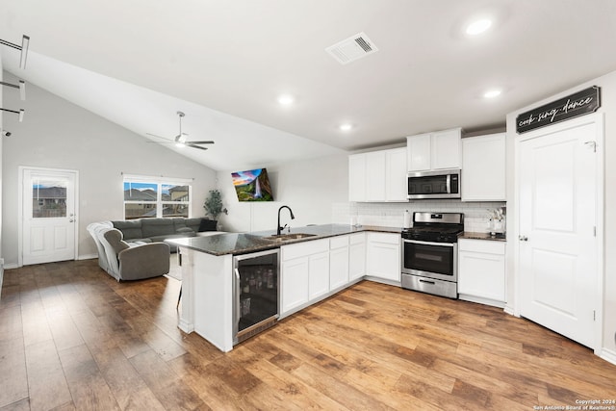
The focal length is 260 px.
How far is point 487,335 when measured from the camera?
2605 mm

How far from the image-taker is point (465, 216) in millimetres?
3990

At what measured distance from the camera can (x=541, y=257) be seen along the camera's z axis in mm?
2791

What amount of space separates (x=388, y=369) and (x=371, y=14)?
2.52 meters

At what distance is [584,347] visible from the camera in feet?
7.80

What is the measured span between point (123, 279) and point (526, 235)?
586 centimetres

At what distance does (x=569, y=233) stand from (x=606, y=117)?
3.51 ft

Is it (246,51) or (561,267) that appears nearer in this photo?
(246,51)

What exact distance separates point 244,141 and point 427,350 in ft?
17.6

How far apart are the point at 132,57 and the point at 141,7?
2.12 ft

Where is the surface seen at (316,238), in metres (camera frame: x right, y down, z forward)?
(0.10, 0.41, 3.27)

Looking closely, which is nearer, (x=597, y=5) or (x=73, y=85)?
(x=597, y=5)

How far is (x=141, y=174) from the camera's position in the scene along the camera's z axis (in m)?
7.28

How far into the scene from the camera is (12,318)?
296cm

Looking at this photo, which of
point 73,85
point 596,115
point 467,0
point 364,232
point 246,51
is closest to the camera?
point 467,0

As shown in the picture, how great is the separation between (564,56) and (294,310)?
3.36 m

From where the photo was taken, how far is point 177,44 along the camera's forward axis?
1857 millimetres

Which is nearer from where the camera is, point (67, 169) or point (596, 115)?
point (596, 115)

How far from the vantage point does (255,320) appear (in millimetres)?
2594

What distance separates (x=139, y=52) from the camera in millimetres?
1956

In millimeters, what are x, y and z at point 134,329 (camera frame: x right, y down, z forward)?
(-1824, 1303, 2713)

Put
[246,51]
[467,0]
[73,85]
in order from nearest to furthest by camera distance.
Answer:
[467,0] < [246,51] < [73,85]

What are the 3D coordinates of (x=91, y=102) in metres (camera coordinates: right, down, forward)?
(-4.87, -2.32, 5.83)
